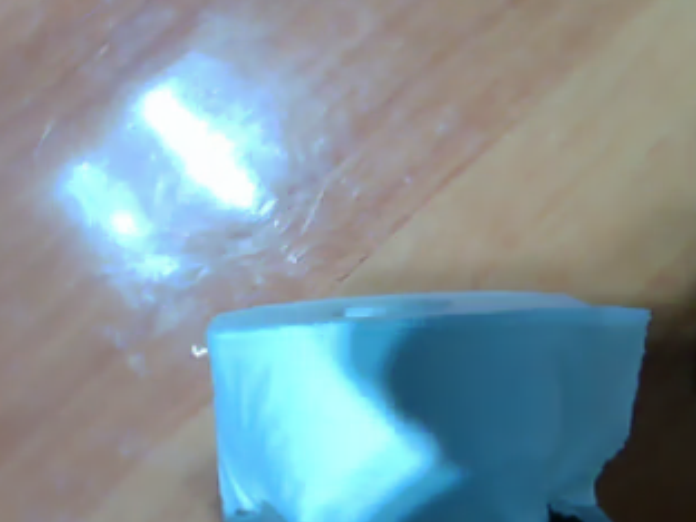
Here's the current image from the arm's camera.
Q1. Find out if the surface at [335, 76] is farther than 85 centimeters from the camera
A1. No.

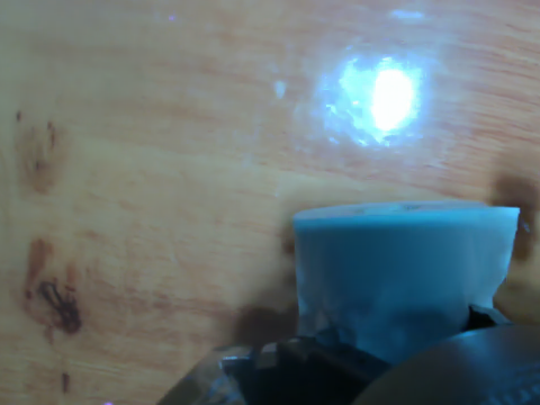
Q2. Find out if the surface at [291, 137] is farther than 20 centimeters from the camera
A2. Yes.

